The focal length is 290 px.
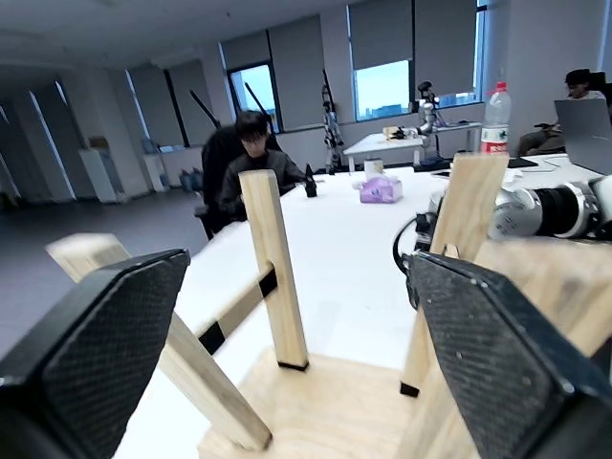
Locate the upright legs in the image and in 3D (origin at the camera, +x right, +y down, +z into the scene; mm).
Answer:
[280,311], at (-26, 72, 310)

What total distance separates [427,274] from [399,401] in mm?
240

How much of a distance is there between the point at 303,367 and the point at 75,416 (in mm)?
294

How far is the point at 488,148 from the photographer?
3.447ft

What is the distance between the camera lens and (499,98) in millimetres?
1001

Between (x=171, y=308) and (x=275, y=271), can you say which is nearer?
(x=171, y=308)

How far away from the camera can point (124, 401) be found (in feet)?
0.218

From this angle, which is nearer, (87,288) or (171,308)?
(87,288)

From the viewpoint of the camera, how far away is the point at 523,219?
1.127 feet

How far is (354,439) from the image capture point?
0.248 m

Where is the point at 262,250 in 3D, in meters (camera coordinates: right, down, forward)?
(-0.044, 0.006, 0.293)

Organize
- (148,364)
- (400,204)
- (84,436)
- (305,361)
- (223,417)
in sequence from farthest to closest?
1. (400,204)
2. (305,361)
3. (223,417)
4. (148,364)
5. (84,436)

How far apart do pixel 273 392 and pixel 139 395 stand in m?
0.261

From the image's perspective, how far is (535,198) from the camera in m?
0.346

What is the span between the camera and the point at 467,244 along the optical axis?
23.7cm

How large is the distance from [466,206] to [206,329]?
0.749 ft

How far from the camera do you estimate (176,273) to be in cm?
9.1

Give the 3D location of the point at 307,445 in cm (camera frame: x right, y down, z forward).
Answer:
(0.2, 17.3, 25.0)
